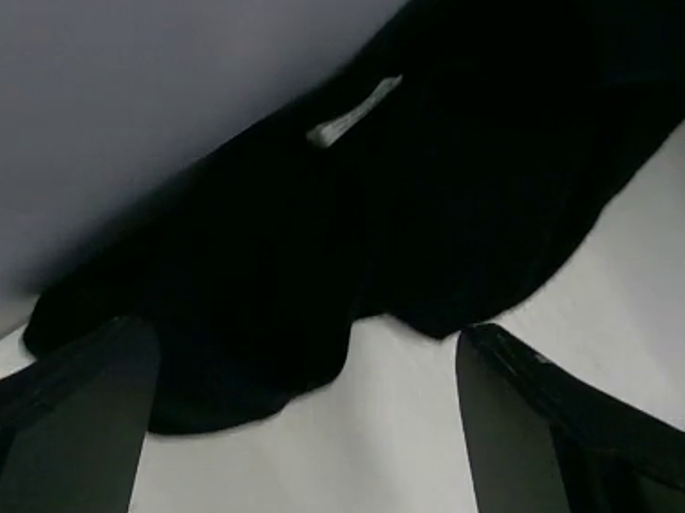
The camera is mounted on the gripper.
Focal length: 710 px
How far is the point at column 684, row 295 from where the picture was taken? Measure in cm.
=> Looks like 24.8 centimeters.
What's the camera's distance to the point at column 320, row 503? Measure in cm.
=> It's roughly 23.7 centimeters from the lens.
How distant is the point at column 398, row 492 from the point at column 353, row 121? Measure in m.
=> I'd say 0.124 meters.
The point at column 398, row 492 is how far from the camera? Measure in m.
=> Somewhere near 0.239 meters.
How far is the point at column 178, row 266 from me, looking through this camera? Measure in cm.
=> 20.8 centimeters or so.
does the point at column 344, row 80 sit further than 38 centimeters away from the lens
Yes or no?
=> no
